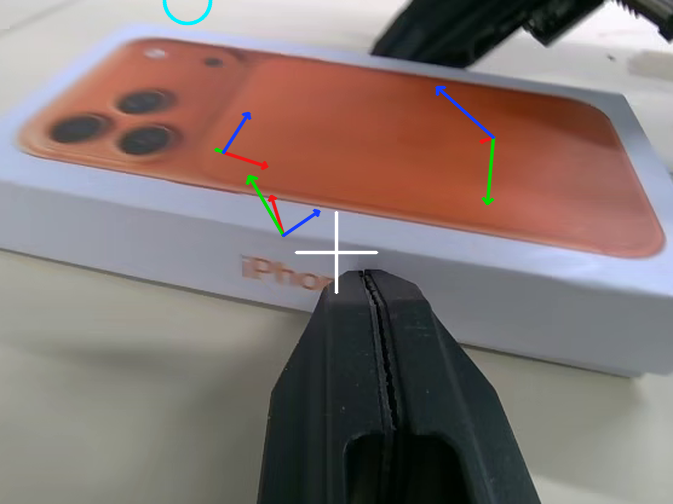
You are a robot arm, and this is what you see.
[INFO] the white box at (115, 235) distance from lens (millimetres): 112
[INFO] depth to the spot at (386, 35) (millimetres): 174
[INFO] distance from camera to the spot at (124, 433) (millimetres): 96
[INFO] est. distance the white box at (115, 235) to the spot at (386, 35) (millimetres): 122
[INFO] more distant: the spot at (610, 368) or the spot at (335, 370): spot at (610, 368)
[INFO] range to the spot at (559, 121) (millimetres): 140
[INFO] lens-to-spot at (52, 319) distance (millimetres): 113
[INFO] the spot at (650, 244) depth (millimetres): 103
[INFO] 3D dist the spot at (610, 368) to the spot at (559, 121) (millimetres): 70
